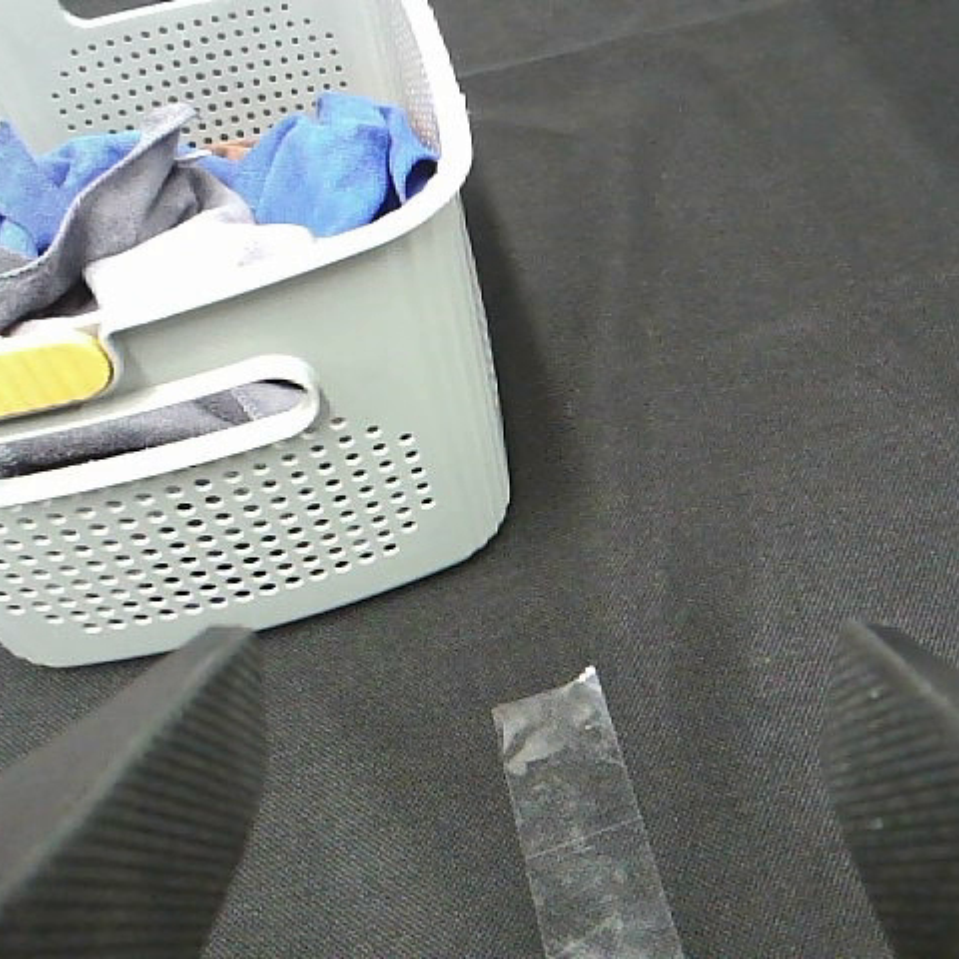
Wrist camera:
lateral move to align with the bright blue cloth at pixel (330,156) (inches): 4.0 left
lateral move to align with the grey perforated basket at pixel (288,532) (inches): 3.7 left
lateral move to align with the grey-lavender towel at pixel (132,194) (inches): 7.1 left
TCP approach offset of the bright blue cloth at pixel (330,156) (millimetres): 420
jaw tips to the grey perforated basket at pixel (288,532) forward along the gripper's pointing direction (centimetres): 23.8
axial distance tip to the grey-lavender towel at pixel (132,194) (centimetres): 35.6
